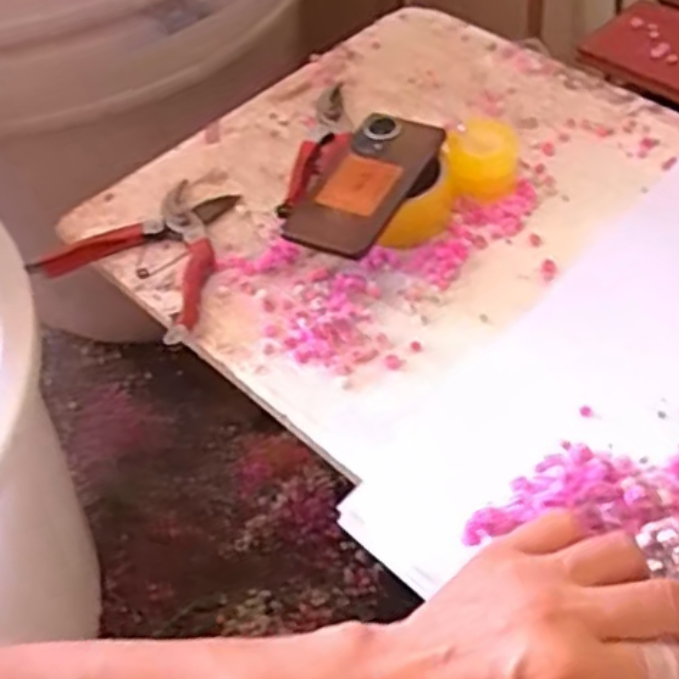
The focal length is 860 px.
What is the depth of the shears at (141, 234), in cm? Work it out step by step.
Opposite edges: (28, 263), (180, 342)
Real size parallel to the image plane ≈ 14.4 cm
Size in the image = √((180 - 28)² + (342 - 263)²) = 171 px
Distance = focal length × real size / size in the image = 860 × 14.4 / 171 = 72.4 cm
